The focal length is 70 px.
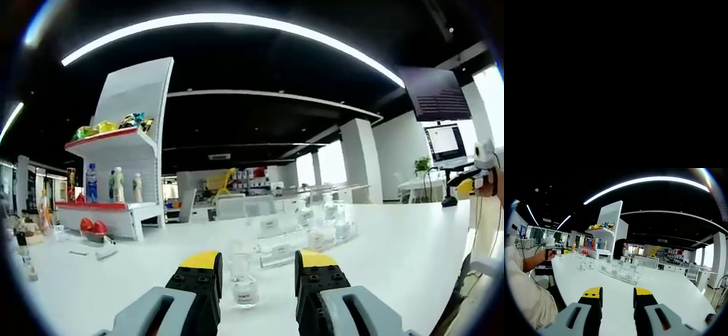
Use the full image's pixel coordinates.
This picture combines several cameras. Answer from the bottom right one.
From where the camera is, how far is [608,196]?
7.216 ft

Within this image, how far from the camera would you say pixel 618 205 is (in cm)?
140.5

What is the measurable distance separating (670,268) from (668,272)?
134.0 cm

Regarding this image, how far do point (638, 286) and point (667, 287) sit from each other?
233 mm

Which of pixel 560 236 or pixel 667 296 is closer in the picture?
pixel 667 296

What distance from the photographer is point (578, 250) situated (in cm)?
165.4

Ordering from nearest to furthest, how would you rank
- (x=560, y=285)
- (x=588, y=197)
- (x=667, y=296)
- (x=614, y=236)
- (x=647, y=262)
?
(x=560, y=285), (x=667, y=296), (x=647, y=262), (x=614, y=236), (x=588, y=197)

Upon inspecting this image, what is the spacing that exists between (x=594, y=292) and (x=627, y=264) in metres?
0.451

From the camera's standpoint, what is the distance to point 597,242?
48.38 inches

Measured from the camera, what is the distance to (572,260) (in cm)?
74.1

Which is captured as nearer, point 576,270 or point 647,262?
point 576,270

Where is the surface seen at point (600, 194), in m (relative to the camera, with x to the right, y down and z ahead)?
(-0.558, -1.785, 1.714)

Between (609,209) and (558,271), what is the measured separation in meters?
1.700

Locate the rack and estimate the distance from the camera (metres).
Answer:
[621,273], 0.500 metres

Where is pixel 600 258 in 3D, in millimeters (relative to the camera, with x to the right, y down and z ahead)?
(-322, 117, 1264)

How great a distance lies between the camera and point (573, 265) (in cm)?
57.4

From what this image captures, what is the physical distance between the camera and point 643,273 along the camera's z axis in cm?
74.3

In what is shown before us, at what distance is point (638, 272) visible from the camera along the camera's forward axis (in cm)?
46.5
